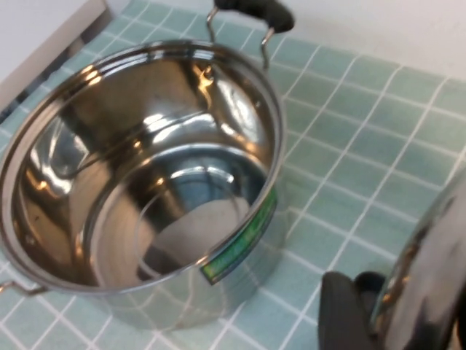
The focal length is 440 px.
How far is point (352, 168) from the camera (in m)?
0.44
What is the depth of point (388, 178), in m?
0.42
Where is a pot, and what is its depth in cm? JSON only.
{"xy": [144, 207], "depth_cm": 46.9}
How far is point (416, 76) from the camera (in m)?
0.48
